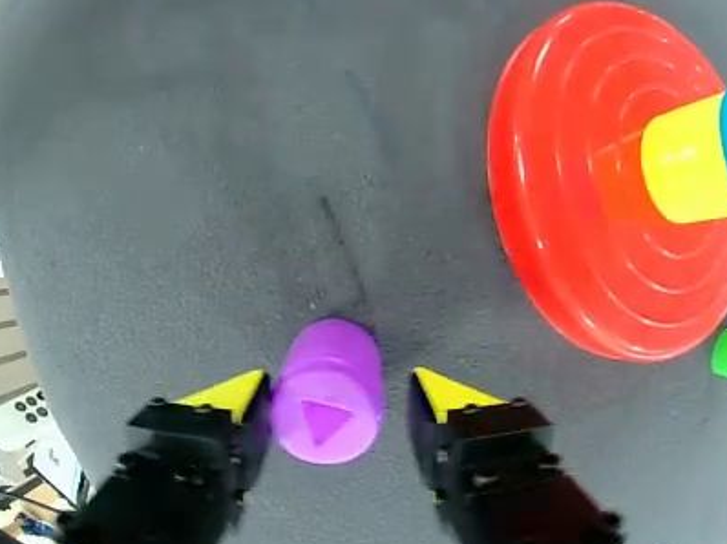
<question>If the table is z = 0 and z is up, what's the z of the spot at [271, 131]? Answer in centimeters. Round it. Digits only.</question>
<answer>0</answer>
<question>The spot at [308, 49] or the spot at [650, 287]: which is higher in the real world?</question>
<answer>spot at [650, 287]</answer>
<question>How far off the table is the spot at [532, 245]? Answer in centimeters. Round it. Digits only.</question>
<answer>2</answer>
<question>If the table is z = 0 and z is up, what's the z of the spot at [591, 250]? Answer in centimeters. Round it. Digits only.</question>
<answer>2</answer>
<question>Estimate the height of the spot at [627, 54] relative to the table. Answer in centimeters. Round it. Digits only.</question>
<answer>2</answer>
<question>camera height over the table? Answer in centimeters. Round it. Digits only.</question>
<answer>15</answer>
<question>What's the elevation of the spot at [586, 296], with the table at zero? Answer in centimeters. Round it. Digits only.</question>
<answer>2</answer>
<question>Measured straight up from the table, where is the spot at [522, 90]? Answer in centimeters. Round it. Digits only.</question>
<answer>2</answer>
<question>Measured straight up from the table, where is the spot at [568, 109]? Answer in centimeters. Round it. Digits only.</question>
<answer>2</answer>
